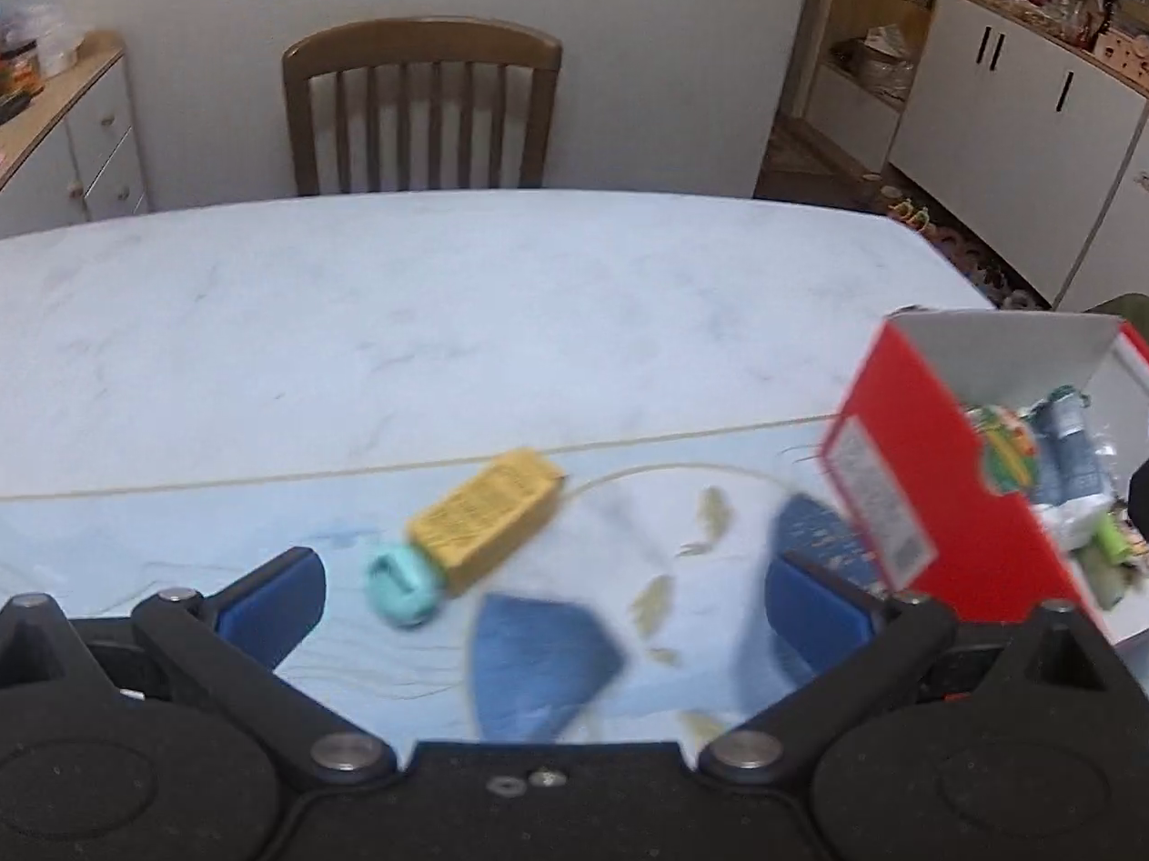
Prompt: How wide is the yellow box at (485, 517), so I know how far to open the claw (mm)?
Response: 39mm

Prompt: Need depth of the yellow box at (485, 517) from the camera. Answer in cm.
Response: 30.7cm

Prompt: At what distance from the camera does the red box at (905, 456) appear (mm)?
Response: 319mm

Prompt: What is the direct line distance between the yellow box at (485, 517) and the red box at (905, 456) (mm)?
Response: 216mm

